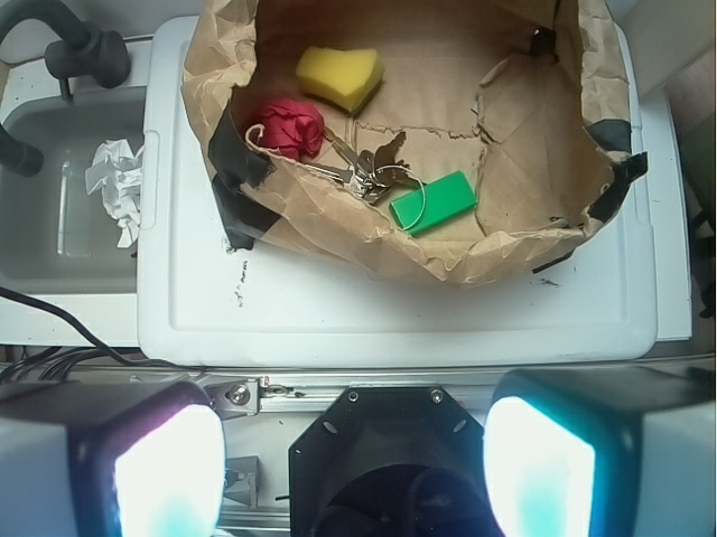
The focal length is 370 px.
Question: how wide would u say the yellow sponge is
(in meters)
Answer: About 0.038 m.

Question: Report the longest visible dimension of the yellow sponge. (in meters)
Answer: About 0.059 m.

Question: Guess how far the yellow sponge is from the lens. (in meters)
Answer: About 0.266 m.

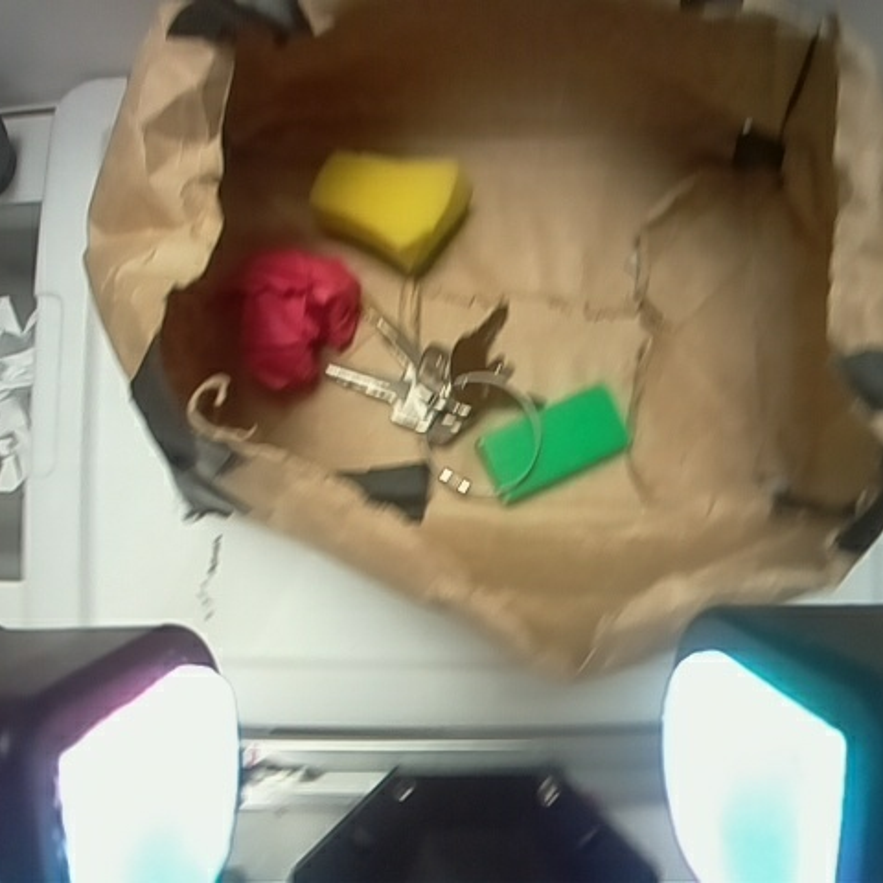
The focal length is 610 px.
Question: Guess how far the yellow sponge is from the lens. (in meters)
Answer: About 0.241 m.

